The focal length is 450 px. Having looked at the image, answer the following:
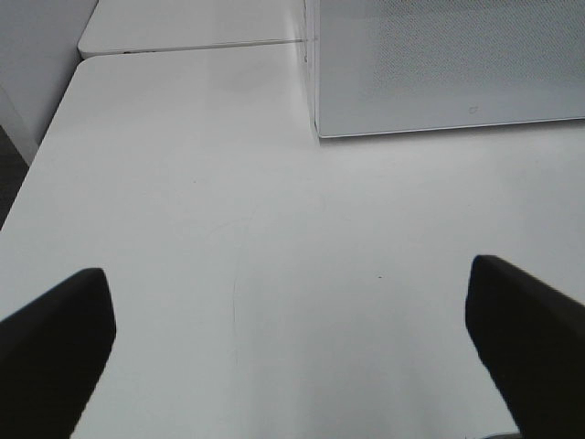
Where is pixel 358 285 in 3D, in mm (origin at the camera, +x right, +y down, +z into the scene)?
(60, 76, 399)

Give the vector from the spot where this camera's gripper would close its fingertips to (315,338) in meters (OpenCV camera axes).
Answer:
(0.020, 0.081, 0.247)

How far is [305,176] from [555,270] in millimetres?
252

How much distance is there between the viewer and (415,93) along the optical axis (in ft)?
1.565

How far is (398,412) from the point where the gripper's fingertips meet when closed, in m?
0.250

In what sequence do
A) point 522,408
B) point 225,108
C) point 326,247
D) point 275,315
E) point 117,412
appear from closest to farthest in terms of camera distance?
point 522,408 → point 117,412 → point 275,315 → point 326,247 → point 225,108

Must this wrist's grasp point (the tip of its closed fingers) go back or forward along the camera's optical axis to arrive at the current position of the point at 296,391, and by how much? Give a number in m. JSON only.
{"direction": "forward", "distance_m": 0.219}

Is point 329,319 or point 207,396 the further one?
point 329,319

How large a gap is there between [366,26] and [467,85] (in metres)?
0.136

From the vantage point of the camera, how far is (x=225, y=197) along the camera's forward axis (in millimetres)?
483

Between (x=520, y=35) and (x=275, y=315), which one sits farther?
(x=520, y=35)

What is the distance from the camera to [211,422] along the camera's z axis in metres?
0.328

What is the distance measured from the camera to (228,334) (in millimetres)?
375

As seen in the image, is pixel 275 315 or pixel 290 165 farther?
pixel 290 165

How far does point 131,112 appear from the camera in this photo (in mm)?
600

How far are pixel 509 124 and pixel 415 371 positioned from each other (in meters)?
0.327

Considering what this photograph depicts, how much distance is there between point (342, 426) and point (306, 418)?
0.084 ft

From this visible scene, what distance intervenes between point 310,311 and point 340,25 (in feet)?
0.841

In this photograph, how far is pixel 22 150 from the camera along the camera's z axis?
0.602 meters

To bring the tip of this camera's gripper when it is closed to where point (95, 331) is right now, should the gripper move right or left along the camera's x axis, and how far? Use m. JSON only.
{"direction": "left", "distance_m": 0.047}

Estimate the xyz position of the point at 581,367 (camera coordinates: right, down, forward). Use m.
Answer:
(0.052, 0.030, 0.082)

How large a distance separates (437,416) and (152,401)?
20.9cm

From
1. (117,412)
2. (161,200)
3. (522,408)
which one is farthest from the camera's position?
(161,200)

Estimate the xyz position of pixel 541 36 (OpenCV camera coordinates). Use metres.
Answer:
(0.237, -0.155, 0.432)

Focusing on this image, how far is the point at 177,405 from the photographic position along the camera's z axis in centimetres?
33.8

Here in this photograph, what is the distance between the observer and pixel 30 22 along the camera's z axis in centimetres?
60.2

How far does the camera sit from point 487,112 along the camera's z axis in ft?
1.642
